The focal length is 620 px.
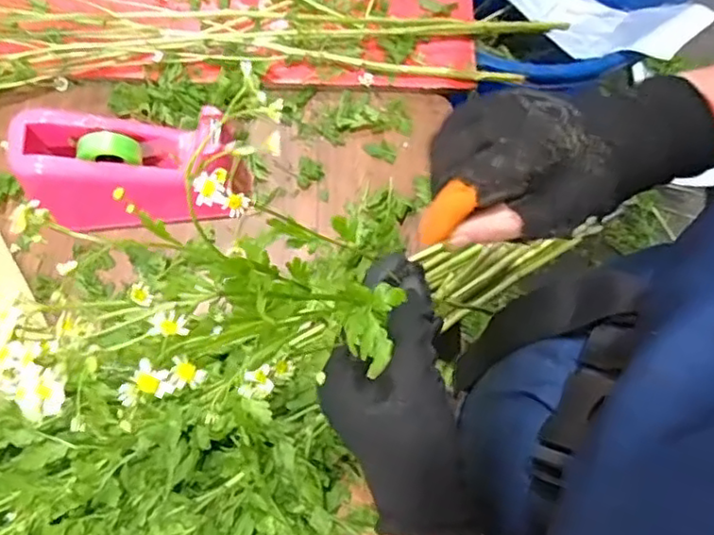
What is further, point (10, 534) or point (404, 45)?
point (404, 45)

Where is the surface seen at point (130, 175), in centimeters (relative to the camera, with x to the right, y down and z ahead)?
(-20.0, -8.1, 52.6)

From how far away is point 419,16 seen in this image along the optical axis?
687 mm

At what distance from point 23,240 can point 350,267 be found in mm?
325

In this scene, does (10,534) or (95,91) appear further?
(95,91)

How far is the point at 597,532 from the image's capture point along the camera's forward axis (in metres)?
0.208

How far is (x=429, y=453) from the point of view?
32.7cm

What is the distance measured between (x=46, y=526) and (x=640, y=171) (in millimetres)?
458

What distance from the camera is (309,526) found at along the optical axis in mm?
464

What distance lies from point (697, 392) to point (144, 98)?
57.2cm

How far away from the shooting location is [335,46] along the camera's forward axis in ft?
2.162

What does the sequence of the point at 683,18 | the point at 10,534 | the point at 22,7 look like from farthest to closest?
the point at 683,18
the point at 22,7
the point at 10,534

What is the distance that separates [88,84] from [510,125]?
0.494m

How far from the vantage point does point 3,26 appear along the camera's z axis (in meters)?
0.590

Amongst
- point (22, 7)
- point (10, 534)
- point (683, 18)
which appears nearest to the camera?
point (10, 534)

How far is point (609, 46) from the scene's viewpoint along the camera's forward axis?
1111 millimetres

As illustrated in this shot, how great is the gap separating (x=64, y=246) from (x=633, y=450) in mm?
537

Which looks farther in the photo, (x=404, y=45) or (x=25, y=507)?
(x=404, y=45)

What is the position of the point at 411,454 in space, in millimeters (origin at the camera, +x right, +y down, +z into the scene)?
(27, 98, 327)

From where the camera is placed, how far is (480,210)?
1.132ft

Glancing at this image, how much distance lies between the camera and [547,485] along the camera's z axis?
0.297m

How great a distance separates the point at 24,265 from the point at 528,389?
1.576 feet

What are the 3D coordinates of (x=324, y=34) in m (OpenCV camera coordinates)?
(-0.037, -0.245, 0.655)
